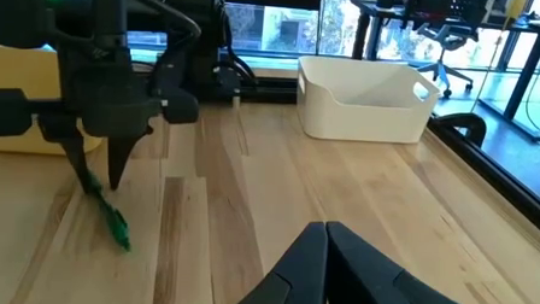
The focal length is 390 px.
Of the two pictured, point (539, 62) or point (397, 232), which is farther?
point (539, 62)

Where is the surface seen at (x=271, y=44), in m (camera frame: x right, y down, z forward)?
(0.021, -0.900, 3.314)

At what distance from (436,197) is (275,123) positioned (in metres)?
0.251

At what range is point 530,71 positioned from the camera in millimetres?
2887

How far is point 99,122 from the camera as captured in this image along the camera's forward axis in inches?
11.31

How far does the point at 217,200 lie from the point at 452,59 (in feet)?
12.122

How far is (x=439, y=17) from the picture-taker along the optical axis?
225.0 centimetres

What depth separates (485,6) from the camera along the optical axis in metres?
2.229

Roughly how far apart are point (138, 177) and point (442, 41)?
354.7 centimetres

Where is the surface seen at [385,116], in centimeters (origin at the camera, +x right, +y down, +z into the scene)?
(16.2, -5.0, 54.2)

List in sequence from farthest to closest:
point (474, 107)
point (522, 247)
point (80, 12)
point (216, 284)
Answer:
point (474, 107), point (522, 247), point (216, 284), point (80, 12)

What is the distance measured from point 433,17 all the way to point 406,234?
2210 millimetres

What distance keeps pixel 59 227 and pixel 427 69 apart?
142.53 inches

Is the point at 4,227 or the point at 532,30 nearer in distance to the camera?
the point at 4,227

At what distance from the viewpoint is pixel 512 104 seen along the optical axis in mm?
3055

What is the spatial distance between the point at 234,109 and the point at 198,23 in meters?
0.134

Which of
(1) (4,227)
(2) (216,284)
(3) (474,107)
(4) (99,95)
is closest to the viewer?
(4) (99,95)

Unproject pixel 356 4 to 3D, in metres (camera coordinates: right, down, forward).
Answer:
(0.547, -0.930, 2.471)

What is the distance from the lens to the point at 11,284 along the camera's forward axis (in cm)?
29.7

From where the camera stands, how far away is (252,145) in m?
0.523

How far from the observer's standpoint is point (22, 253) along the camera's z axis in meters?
0.324

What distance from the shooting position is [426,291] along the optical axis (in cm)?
6.5

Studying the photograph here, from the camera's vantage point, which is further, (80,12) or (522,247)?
(522,247)
